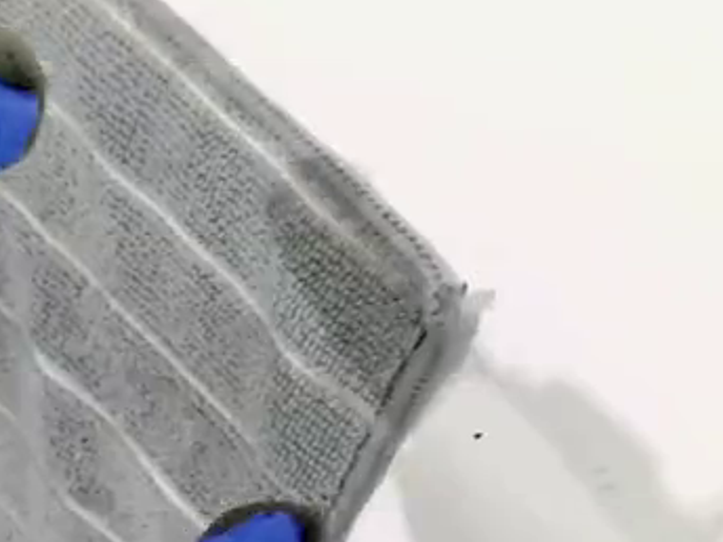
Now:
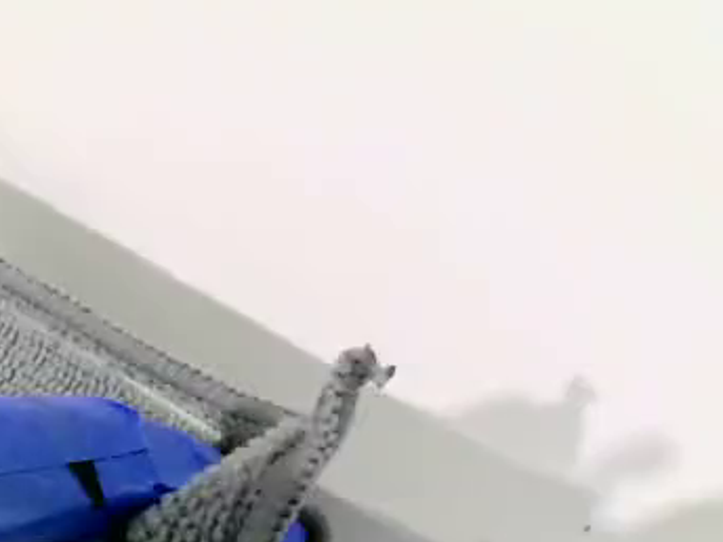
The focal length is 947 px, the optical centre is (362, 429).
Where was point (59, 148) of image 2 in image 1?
out of view
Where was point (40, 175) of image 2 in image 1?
out of view
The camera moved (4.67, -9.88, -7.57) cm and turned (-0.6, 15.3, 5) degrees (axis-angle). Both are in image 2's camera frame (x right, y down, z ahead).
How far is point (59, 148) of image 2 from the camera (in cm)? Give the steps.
Same point in image 1: out of view, so can't triangulate
Estimated depth: about 17.0 cm
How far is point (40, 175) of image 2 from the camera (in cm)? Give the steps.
Same point in image 1: out of view, so can't triangulate
Estimated depth: about 17.2 cm
